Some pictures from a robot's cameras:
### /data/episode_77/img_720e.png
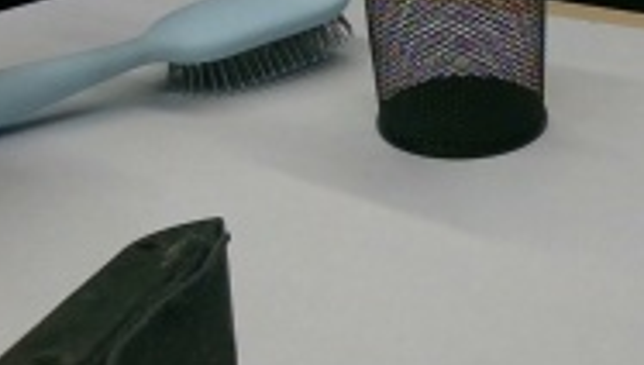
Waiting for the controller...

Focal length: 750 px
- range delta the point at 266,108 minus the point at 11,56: -4.4 inches.
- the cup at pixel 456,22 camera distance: 11.9 inches.
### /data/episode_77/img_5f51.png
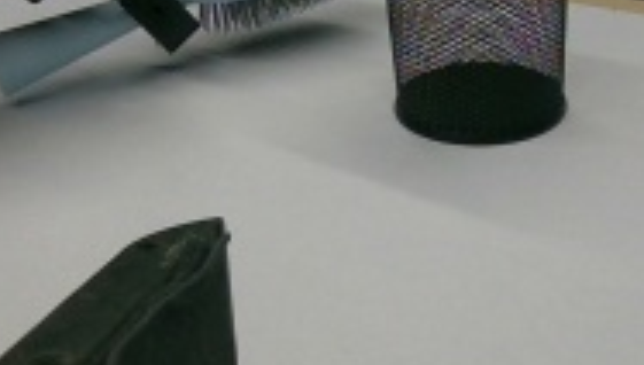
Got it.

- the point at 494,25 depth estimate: 11.9 inches.
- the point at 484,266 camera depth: 10.0 inches.
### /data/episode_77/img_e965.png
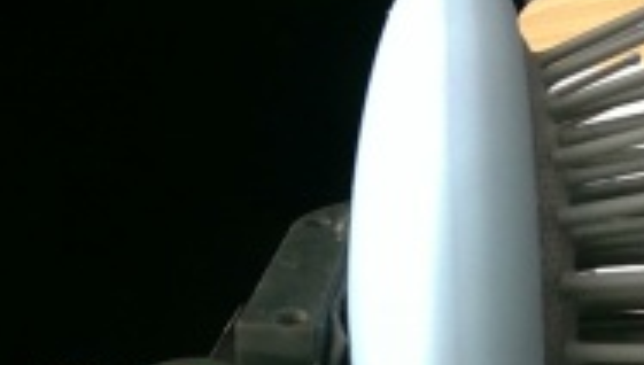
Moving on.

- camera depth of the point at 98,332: 46.0 inches.
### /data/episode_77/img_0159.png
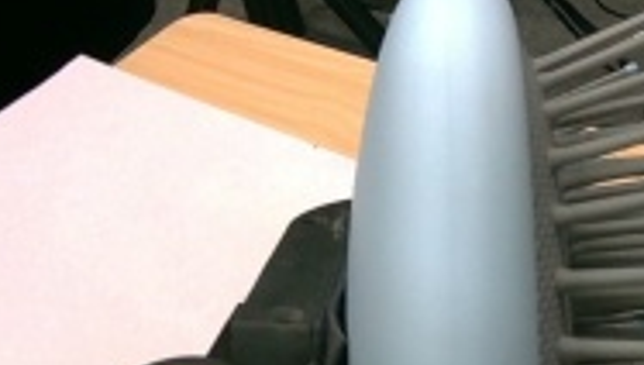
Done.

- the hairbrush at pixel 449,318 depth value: 2.4 inches.
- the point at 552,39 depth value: 59.2 inches.
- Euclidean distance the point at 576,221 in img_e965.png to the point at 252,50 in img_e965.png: 46.6 inches.
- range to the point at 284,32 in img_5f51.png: 19.0 inches.
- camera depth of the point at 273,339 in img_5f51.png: 9.4 inches.
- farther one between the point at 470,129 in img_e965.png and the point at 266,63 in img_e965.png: The point at 266,63 in img_e965.png.
